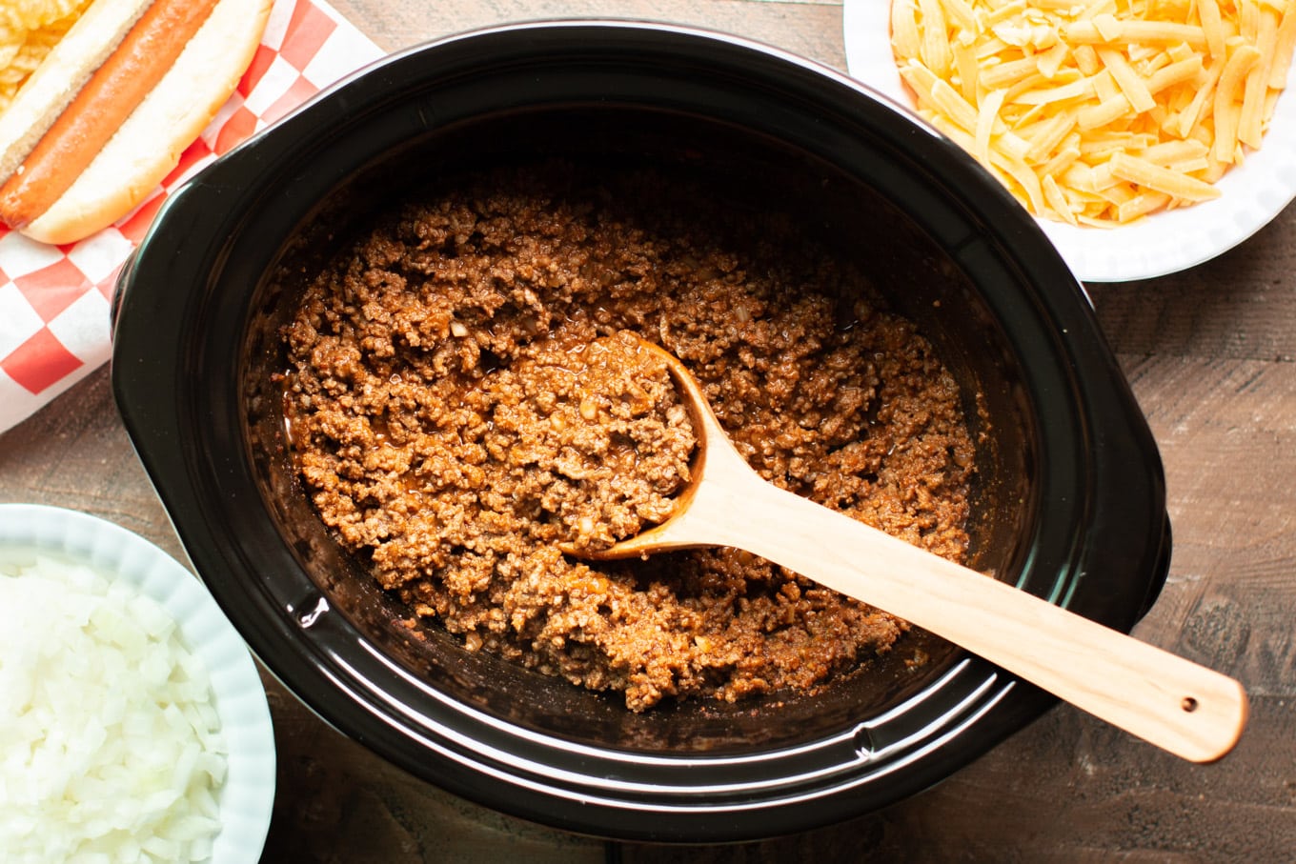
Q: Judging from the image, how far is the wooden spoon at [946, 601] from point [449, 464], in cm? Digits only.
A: 16.9
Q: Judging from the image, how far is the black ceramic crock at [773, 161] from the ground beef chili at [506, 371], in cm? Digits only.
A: 11.7
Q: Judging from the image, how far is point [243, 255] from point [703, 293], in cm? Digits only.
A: 15.8
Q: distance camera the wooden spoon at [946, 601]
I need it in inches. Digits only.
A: 16.8
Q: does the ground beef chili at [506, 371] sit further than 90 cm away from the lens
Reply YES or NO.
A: NO
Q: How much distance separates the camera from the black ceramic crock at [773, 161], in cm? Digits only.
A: 45.7
